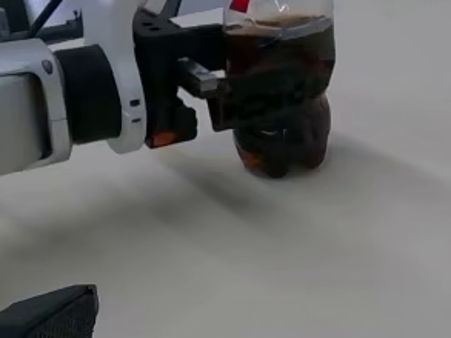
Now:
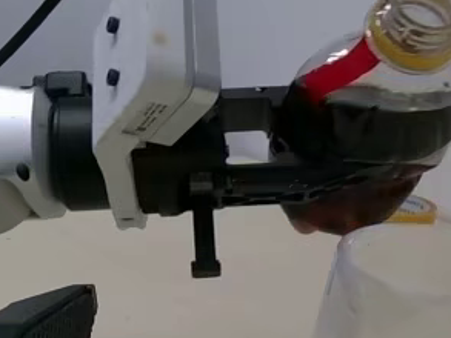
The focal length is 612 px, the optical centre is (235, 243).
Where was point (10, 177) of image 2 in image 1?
moved
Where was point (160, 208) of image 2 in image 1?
moved
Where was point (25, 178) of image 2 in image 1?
moved
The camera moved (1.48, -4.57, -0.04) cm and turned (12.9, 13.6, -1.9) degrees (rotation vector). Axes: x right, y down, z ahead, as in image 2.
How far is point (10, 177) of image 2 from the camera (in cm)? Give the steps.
Match in image 1: it moved, so can't triangulate
Estimated depth ≈ 24.7 cm
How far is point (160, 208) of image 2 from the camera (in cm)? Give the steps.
Match in image 1: it moved, so can't triangulate
Estimated depth ≈ 25.3 cm
